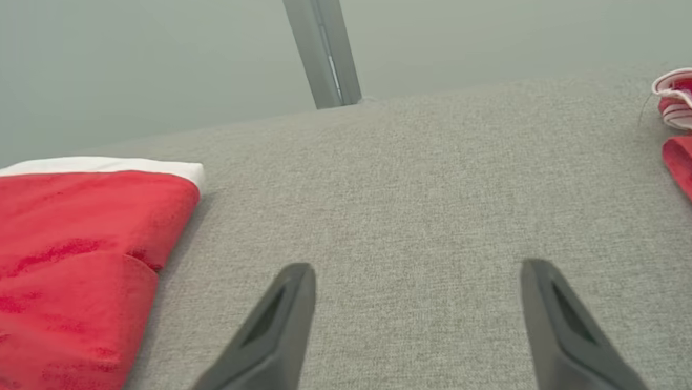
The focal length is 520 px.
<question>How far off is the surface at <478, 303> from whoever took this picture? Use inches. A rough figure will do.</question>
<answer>9</answer>
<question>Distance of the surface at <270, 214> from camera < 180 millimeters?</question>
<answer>No</answer>
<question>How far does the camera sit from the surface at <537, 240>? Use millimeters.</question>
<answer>239</answer>
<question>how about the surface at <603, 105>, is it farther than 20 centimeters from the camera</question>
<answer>Yes</answer>
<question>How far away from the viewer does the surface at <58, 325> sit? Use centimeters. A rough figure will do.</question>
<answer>23</answer>
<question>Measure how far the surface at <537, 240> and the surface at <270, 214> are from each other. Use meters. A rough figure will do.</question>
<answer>0.15</answer>
